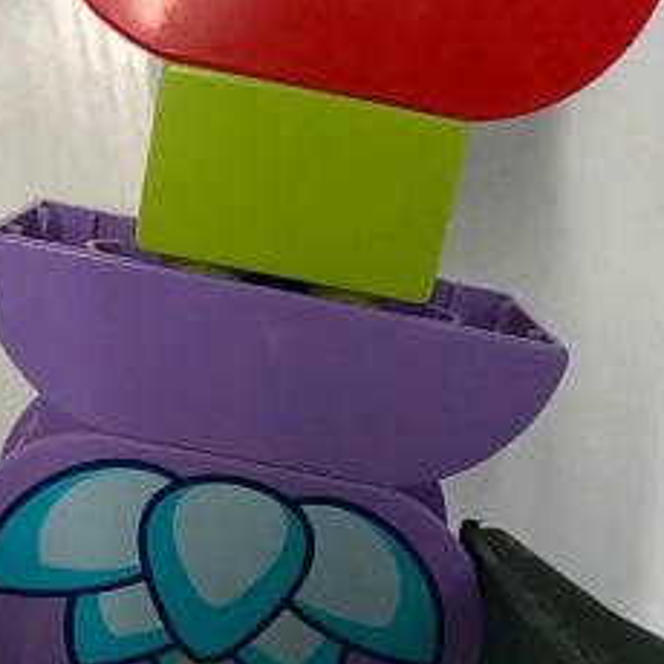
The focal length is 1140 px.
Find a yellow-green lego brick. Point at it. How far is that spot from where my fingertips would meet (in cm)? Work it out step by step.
Where the fingertips would meet: pixel (216, 555), depth ≈ 14.9 cm
Yellow-green lego brick: pixel (319, 189), depth ≈ 11.4 cm
Ahead = object depth - fingertip depth = 11.4 - 14.9 = -3.5 cm
Right of the fingertips ≈ 1.2 cm
Down from the fingertips ≈ -4.1 cm
Distance = sqrt(ahead^2 + right^2 + down^2) = sqrt((-3.5)^2 + 1.2^2 + (-4.1)^2) = 5.5 cm
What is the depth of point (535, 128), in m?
0.18
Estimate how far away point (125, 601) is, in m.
0.13
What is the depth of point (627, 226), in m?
0.18
